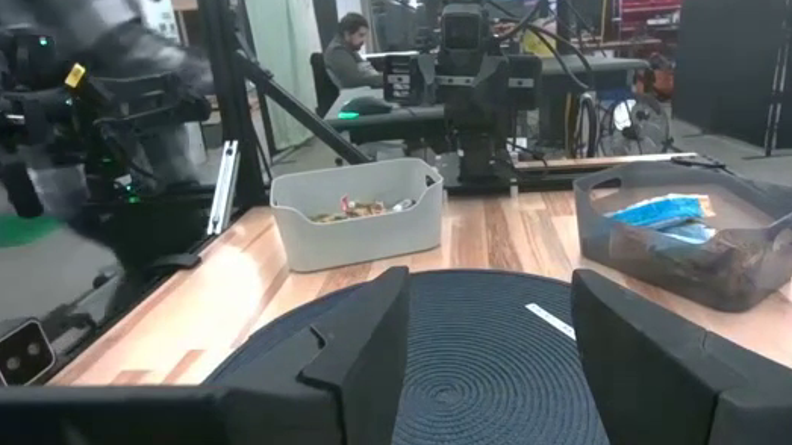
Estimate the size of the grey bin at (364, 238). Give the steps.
Real size ≈ 18.3 cm
Edges: (277, 226), (442, 202)
Size in pixels = √((442 − 277)² + (226 − 202)²) = 167 px
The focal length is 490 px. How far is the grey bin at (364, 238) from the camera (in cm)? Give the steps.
Depth = focal length × real size ÷ size in pixels = 490 × 18.3 ÷ 167 = 53.7 cm
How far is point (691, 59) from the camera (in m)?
4.626
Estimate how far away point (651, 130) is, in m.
3.597
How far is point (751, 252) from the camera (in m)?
0.402
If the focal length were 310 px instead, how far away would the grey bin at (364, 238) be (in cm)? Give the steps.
Depth = focal length × real size ÷ size in pixels = 310 × 18.3 ÷ 167 = 34.0 cm
